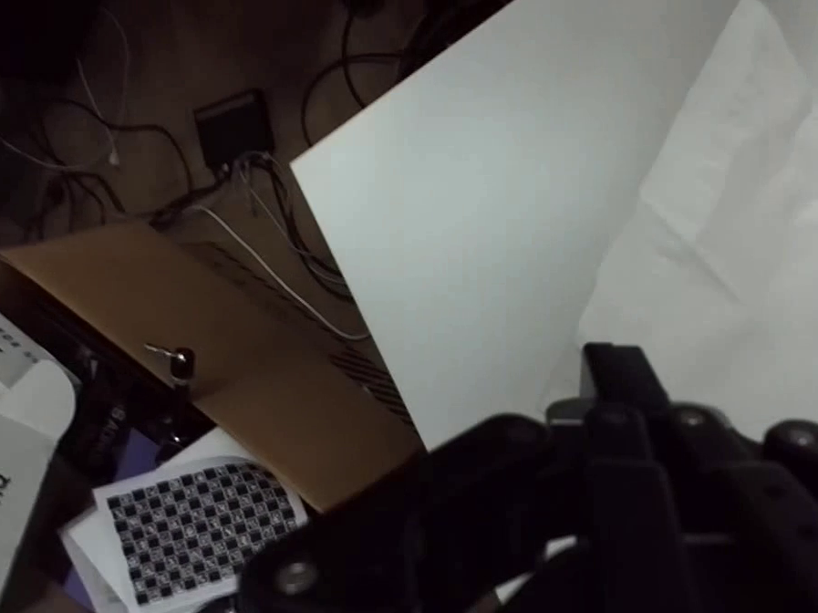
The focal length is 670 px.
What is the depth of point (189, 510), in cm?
104.1
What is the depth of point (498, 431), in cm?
11.9
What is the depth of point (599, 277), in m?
0.510
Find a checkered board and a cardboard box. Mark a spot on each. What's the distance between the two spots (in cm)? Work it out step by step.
Checkered board: pixel (197, 520), depth ~ 104.1 cm
Cardboard box: pixel (112, 271), depth ~ 120.7 cm
Difference across the image ~ 45.9 cm
Depth difference = 120.7 - 104.1 = 16.6 cm
Total distance = sqrt(difference across the image**2 + depth difference**2) = sqrt(45.9**2 + 16.6**2) = 48.8 cm
